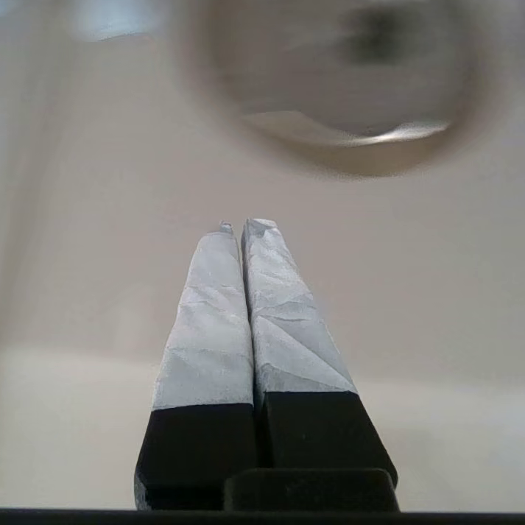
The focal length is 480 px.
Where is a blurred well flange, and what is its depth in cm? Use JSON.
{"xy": [336, 154], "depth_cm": 43.8}
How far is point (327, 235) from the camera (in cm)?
41.2
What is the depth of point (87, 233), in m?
0.403
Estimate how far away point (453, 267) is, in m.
0.408
